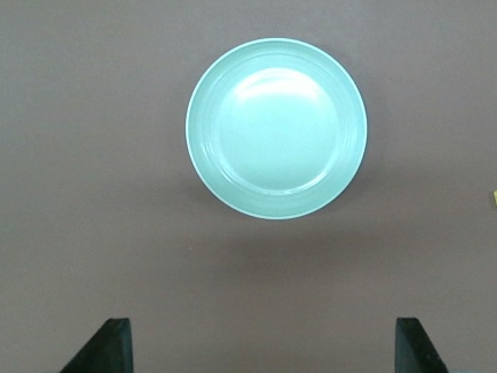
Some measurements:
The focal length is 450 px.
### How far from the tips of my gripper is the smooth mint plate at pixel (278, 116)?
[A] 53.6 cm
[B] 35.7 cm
[B]

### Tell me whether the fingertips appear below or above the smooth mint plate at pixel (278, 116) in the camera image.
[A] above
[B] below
[B]

